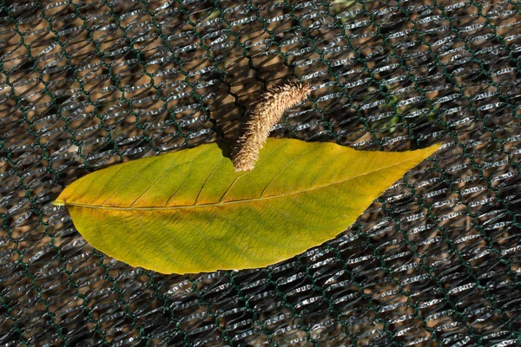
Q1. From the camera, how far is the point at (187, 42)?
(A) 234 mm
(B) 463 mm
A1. (A)

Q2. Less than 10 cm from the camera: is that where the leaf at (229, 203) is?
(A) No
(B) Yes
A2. (A)

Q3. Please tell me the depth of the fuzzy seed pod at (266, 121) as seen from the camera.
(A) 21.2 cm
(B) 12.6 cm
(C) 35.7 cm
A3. (A)

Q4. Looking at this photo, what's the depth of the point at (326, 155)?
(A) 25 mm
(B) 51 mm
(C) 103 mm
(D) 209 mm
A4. (D)

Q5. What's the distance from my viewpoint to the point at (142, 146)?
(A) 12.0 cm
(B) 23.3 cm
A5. (B)

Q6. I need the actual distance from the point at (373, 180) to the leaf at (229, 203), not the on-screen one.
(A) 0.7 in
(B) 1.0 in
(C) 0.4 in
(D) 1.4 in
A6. (D)

